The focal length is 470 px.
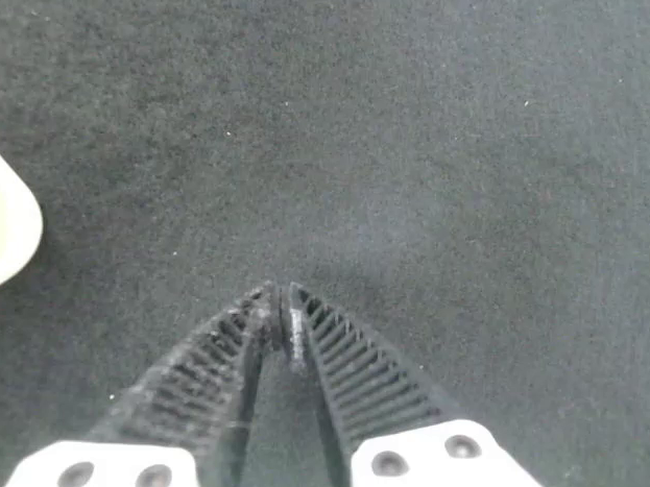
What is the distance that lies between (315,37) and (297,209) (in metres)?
0.064

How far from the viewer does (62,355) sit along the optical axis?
0.451 feet

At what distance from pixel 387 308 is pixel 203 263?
0.062 meters

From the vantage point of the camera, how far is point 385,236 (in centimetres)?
16.4

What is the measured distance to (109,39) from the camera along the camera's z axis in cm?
15.5

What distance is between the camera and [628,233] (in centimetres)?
18.4

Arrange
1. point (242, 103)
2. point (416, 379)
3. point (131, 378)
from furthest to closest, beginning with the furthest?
1. point (242, 103)
2. point (131, 378)
3. point (416, 379)

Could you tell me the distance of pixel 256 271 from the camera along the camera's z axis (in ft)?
0.501

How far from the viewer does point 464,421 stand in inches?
3.17

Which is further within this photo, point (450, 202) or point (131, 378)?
point (450, 202)

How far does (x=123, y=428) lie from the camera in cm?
8.0

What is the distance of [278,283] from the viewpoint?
15.2 cm

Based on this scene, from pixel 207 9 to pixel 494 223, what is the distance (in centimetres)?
12.7

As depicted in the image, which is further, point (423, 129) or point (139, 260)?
point (423, 129)

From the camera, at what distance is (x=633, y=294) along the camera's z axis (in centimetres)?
18.0

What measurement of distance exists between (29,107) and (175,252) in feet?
0.210

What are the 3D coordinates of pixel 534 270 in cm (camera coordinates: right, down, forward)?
(7.6, 1.0, 17.4)

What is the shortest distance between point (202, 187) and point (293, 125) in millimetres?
38

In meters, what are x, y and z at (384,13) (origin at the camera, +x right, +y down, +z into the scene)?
(0.022, -0.087, 0.178)

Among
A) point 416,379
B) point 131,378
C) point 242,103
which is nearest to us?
point 416,379

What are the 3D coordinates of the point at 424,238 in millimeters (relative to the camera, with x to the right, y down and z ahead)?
(35, -2, 167)
